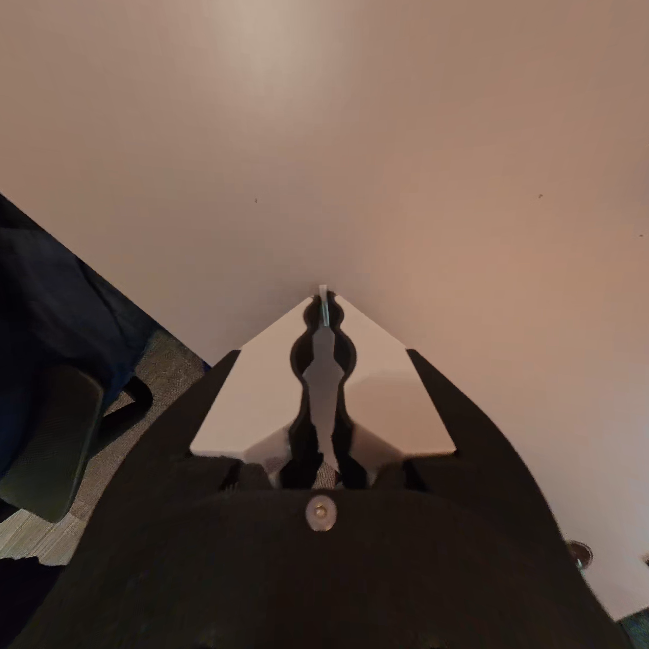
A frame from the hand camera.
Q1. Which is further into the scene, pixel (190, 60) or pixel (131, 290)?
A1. pixel (131, 290)

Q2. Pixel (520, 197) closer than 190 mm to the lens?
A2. yes

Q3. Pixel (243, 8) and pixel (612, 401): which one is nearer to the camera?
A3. pixel (243, 8)

